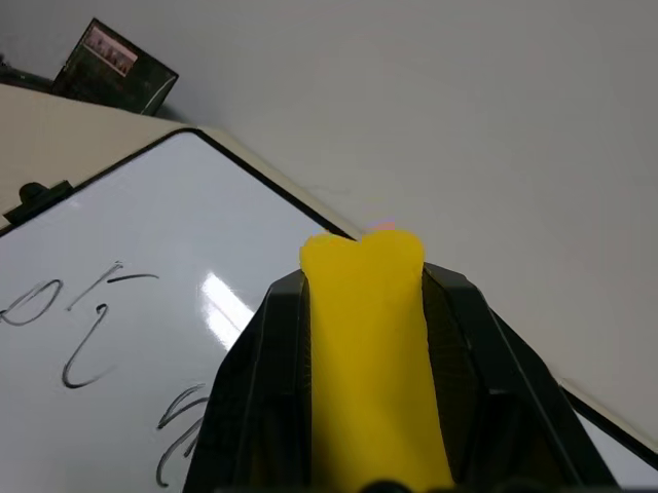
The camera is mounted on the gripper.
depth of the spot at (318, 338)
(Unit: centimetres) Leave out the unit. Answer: 9.1
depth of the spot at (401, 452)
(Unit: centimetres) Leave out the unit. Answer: 8.1
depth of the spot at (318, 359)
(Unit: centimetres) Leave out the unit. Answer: 8.9
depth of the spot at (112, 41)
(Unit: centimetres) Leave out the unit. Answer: 77.8
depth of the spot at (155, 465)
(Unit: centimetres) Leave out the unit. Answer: 13.2
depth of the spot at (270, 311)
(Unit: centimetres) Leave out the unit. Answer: 7.6
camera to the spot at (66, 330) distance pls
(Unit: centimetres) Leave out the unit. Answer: 15.9
